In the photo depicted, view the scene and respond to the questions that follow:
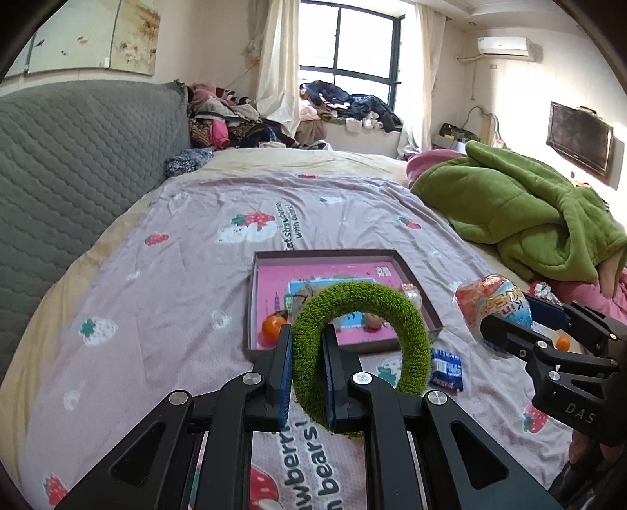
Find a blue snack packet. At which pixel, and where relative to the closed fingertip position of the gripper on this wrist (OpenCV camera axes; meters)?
(447, 369), offset (0.194, 0.106, 0.149)

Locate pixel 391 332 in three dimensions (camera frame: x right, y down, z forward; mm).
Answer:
(133, 102, 370)

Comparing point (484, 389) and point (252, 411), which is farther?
point (484, 389)

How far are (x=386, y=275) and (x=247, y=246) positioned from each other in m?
0.308

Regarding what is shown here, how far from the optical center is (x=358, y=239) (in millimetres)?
590

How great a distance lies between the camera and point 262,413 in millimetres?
67

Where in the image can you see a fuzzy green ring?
(408, 322)

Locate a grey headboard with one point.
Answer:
(78, 157)

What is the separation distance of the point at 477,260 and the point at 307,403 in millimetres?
656

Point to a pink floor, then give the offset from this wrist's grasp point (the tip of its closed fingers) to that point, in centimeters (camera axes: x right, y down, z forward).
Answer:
(270, 283), offset (-7.2, -0.9, 31.4)

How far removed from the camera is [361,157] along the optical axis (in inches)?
56.93

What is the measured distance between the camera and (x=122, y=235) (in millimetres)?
532

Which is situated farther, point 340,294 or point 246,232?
point 246,232

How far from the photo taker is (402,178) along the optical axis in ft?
3.729

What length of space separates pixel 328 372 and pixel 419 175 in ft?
3.044

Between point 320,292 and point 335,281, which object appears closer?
point 320,292

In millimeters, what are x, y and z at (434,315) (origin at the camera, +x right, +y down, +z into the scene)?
(211, 78, 368)

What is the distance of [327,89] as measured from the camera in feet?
8.156

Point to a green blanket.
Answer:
(517,212)

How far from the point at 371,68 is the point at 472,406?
385.0 cm

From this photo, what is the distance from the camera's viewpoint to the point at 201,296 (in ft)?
1.297

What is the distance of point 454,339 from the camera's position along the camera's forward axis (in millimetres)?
352
